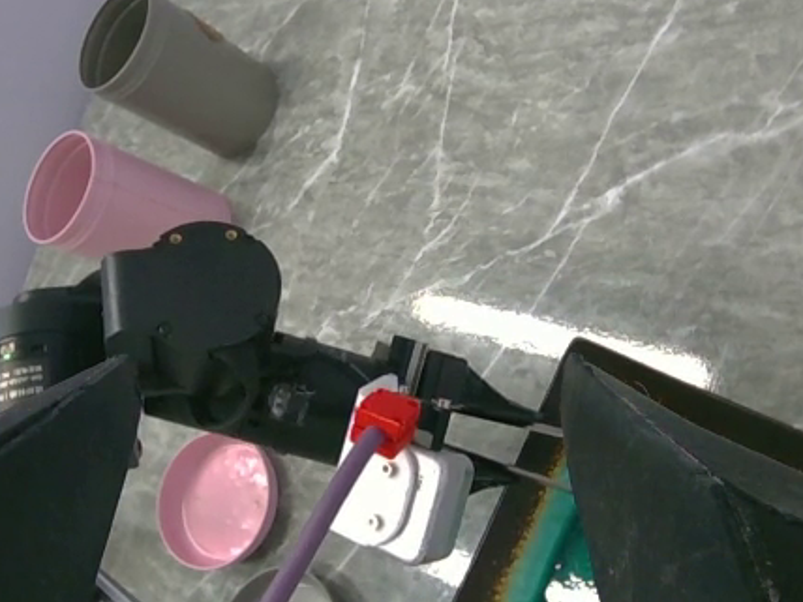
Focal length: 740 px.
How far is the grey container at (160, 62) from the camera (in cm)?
67.8
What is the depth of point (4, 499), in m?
0.096
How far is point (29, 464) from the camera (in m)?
0.103
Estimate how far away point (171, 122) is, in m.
0.691
